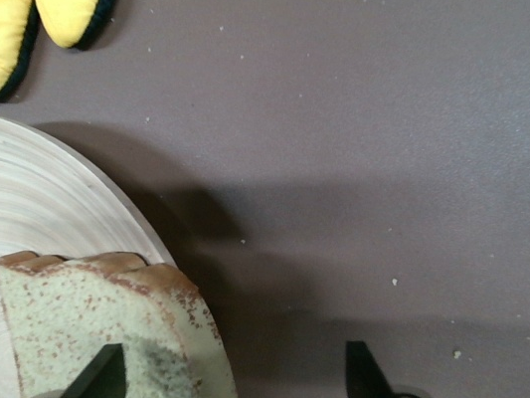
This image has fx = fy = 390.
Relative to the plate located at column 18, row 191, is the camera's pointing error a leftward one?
No
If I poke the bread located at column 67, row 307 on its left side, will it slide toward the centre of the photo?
Yes
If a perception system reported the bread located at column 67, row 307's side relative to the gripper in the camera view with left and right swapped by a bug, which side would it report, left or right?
Right
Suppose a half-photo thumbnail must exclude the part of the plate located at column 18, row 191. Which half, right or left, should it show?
Right
